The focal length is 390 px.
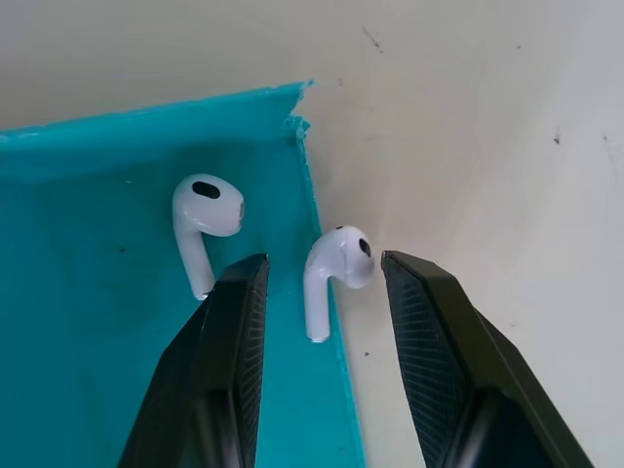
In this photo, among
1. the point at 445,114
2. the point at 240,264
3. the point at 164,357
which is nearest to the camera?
the point at 164,357

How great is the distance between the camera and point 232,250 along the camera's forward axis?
0.105 m

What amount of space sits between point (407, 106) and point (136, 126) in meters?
0.074

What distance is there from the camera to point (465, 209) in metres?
0.117

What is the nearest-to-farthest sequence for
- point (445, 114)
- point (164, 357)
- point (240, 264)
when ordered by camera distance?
1. point (164, 357)
2. point (240, 264)
3. point (445, 114)

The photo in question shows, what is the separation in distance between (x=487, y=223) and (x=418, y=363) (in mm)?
62

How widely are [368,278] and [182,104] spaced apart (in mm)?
63

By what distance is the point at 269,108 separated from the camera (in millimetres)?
87

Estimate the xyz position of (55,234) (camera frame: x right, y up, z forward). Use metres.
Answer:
(-0.066, 0.000, 0.100)

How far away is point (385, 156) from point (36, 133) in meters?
0.085

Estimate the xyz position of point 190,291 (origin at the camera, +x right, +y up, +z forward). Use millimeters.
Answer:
(-31, -15, 104)

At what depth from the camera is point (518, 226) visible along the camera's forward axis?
121mm

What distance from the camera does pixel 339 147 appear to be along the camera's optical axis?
0.358 ft

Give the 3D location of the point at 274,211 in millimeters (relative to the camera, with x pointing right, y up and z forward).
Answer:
(-9, 6, 105)

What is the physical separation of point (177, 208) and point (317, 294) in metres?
0.042

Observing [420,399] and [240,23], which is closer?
[420,399]

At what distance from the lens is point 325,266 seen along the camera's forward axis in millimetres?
100

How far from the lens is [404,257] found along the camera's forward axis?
8.9 cm

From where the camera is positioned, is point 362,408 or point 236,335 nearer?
point 236,335

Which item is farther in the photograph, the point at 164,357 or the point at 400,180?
the point at 400,180

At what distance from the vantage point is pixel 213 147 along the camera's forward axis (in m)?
0.102

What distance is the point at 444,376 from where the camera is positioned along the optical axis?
0.212ft

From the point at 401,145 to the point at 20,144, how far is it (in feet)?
0.305
